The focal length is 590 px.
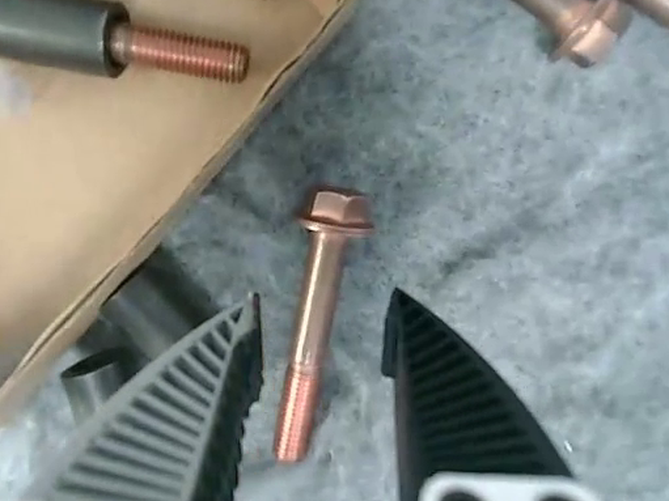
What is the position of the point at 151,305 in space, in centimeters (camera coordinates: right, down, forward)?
(-4.5, 1.4, 14.6)

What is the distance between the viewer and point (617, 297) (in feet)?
0.49

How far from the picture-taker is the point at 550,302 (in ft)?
0.49

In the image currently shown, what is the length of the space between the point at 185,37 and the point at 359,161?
2.02 inches

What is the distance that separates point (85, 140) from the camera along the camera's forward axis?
15.1 cm

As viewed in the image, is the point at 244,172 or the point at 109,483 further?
the point at 244,172

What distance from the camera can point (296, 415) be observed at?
0.15 m

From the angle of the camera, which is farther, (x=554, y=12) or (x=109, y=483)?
(x=554, y=12)

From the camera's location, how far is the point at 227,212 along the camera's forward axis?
0.15 m

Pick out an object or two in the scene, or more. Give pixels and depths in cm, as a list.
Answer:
- cardboard box (67, 181): 15.4 cm
- copper bolt (317, 325): 14.8 cm
- dark sleeve (151, 310): 14.6 cm

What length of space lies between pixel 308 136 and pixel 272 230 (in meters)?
0.03

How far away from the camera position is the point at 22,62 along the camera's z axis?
141 millimetres

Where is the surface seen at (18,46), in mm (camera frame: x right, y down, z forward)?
(-73, -47, 136)

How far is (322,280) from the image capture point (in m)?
0.15

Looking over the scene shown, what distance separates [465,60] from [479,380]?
8.2 cm

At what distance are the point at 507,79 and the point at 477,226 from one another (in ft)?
0.12

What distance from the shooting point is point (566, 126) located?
147 mm
